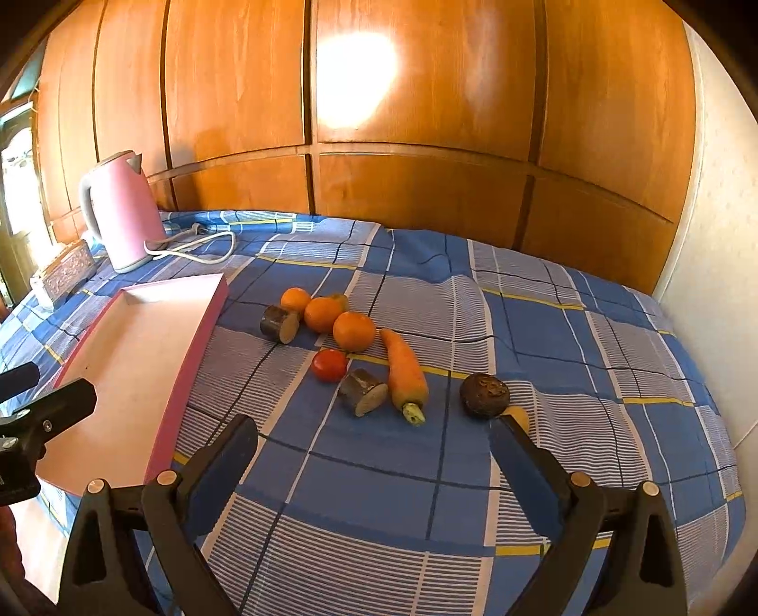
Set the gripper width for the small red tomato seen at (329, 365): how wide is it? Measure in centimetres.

Somewhere near 3.1 centimetres.

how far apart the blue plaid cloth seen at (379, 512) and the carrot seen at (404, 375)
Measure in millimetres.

roughly 107 millimetres

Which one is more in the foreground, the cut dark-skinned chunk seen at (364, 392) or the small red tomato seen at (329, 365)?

The cut dark-skinned chunk is the nearer one.

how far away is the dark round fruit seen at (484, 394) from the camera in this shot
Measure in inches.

Depth: 8.5 inches.

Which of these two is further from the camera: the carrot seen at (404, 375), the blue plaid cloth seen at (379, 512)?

It would be the carrot.

